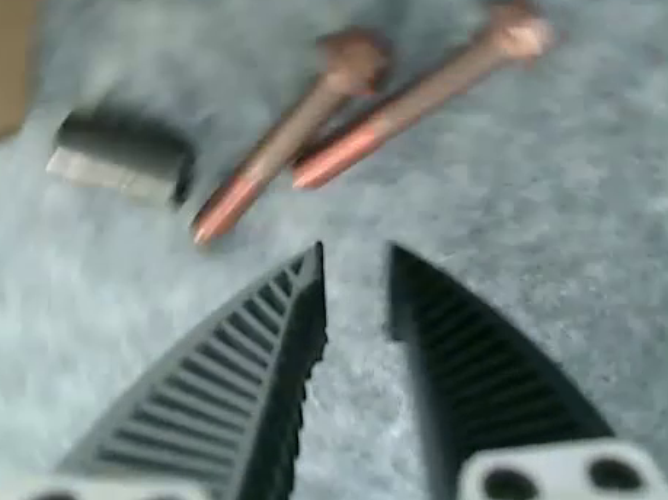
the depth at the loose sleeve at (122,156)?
16.6 cm.

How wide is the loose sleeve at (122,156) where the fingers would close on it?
2.1 cm.

